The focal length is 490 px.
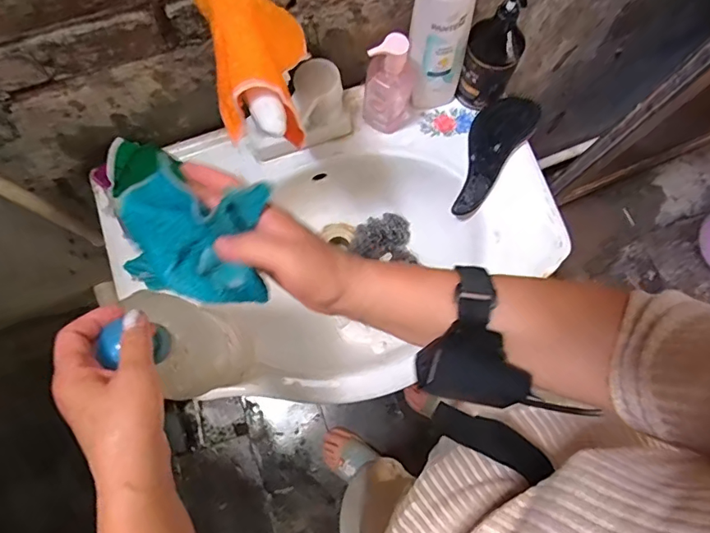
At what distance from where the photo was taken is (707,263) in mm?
1421

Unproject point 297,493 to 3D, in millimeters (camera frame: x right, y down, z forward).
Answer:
(-146, 569, 1241)

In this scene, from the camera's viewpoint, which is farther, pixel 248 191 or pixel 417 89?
pixel 417 89

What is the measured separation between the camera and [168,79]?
22.85 inches

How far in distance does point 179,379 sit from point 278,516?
95.1 cm

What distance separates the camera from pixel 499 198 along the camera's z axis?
26.51 inches

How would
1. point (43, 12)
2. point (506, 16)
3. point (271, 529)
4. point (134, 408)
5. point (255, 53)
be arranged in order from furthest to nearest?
point (271, 529) > point (506, 16) > point (43, 12) > point (255, 53) > point (134, 408)

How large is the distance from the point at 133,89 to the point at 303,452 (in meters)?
0.976

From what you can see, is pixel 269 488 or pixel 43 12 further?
pixel 269 488

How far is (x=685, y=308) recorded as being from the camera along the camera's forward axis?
29.1cm

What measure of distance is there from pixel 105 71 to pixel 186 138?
164 mm

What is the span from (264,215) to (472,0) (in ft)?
1.293

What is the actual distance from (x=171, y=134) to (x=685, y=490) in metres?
0.671

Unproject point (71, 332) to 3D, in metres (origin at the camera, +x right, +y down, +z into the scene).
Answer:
(-0.194, 0.045, 0.339)

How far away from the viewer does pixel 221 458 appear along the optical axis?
126.7cm

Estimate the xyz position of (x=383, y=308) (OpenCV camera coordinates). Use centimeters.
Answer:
(2.0, 2.9, 34.3)

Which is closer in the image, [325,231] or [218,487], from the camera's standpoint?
[325,231]

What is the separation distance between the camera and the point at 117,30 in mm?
493

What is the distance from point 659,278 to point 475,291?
1253 mm

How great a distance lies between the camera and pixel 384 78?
602 millimetres

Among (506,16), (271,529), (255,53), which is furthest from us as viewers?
(271,529)

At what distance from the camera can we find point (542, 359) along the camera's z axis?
1.061 ft

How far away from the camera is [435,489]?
1.355 feet
